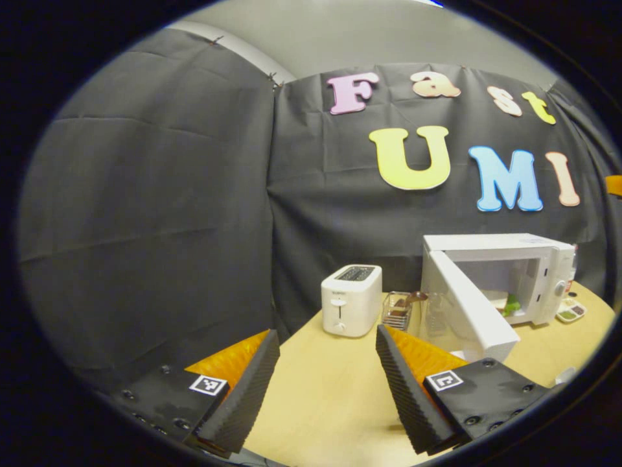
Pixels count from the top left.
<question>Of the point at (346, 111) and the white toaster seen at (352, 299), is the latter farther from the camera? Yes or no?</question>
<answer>no</answer>
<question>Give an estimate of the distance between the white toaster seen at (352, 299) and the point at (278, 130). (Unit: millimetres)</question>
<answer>1014 millimetres</answer>
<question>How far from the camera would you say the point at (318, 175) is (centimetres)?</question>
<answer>87.4 centimetres</answer>
